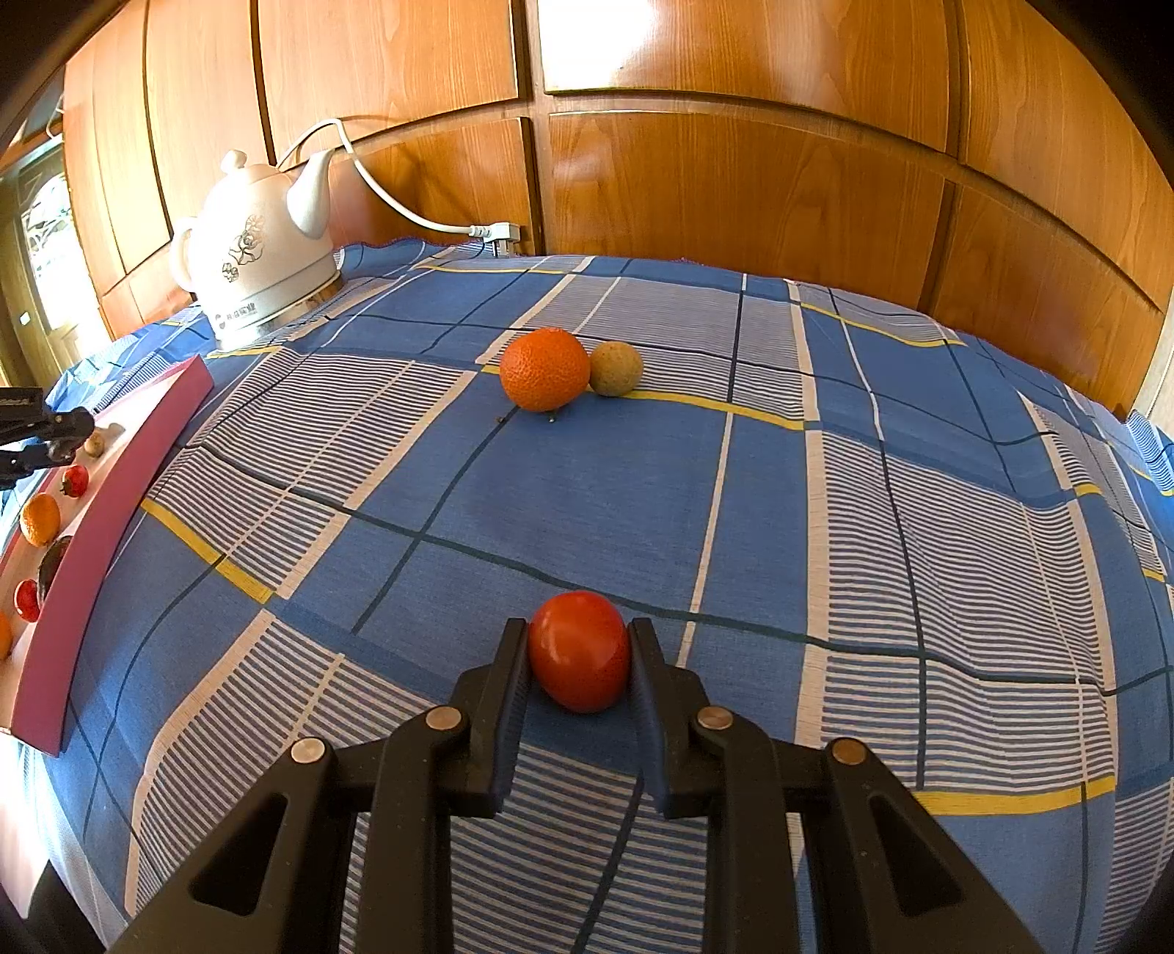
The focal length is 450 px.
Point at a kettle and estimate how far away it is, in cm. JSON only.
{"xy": [258, 249], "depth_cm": 26.6}
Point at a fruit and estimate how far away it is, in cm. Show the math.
Position in the image: (544, 365)
Opposite edges: (504, 389), (584, 349)
Apparent size = sqrt((584 - 504)^2 + (389 - 349)^2) = 89 px
Physical size ≈ 3.8 cm
Distance from the camera = focal length * physical size / apparent size = 450 * 3.8 / 89 = 19.2 cm
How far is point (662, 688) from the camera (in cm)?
8.8
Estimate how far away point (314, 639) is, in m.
0.123
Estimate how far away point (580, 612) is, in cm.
10.9
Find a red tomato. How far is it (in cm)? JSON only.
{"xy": [580, 654], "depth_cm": 10.3}
